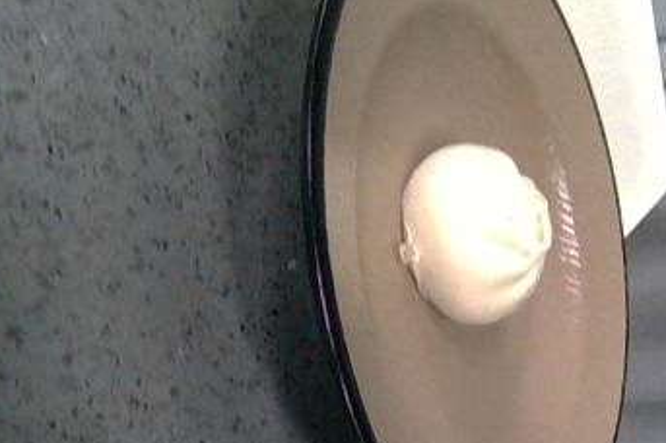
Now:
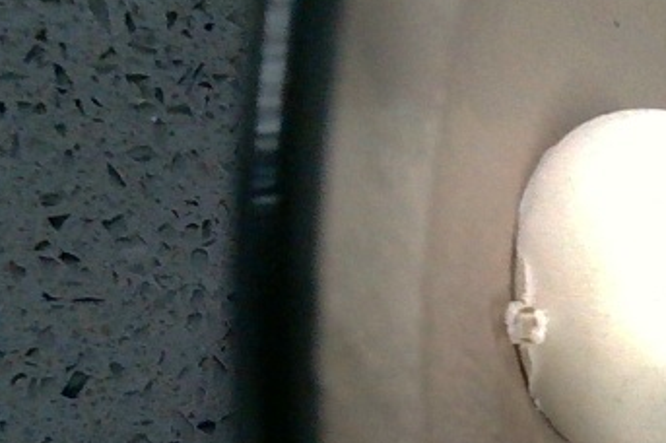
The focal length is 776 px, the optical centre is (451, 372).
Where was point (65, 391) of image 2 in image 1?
[217, 295]
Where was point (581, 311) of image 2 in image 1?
[435, 244]
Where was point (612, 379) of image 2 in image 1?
[453, 274]
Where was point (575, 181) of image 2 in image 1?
[426, 184]
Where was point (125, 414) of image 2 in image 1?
[239, 306]
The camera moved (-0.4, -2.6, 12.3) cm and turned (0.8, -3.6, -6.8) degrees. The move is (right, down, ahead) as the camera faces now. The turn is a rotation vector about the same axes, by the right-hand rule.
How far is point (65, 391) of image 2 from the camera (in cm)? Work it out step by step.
Match in image 1: (217, 295)
Lens distortion: small
Corrected for the turn = (217, 295) rotated by (-0.8, 3.6, 6.8) degrees = (279, 283)
Parallax in x = 279 - 65 = 214 px
Pixels from centre = 279 - 451 = -172 px
Depth = (focal length * move right - pixels from centre * move ahead) / parallax = (776 * (-0.4) - (-172) * 12.3) / 214 = (-310.4 - (-2115.6)) / 214 = 1805.2 / 214 = 8.4 cm
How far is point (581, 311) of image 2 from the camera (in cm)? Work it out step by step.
Match in image 1: (435, 244)
Lens distortion: small
Corrected for the turn = (435, 244) rotated by (-0.8, 3.6, 6.8) degrees = (498, 257)
Parallax in x = 498 - 581 = -83 px
Pixels from centre = 498 - 451 = 47 px
Depth = (focal length * move right - pixels from centre * move ahead) / parallax = (776 * (-0.4) - 47 * 12.3) / (-83) = (-310.4 - 578.1) / (-83) = -888.5 / (-83) = 10.7 cm
